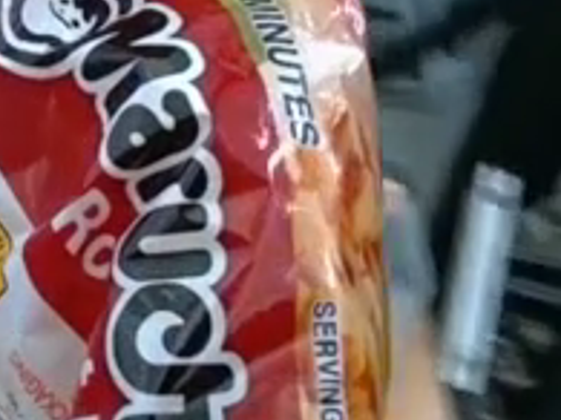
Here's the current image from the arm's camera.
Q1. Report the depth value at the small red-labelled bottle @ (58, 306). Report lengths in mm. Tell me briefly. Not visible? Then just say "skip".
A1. skip

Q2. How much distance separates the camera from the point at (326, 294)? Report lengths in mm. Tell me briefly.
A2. Approximately 81 millimeters.

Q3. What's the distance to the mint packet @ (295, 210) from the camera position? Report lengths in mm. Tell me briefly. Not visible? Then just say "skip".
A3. skip

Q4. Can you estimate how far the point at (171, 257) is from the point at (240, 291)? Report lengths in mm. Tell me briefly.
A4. I'd say 7 millimeters.

